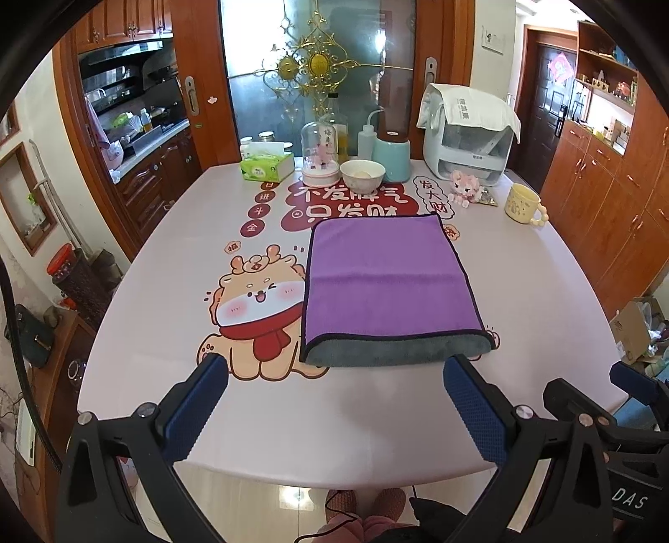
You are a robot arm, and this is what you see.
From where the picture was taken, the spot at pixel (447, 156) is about 61.5 centimetres away.
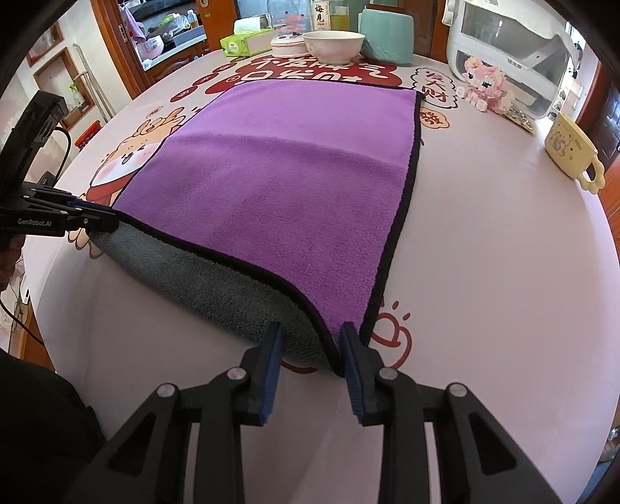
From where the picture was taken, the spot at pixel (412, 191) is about 16.8 centimetres away.
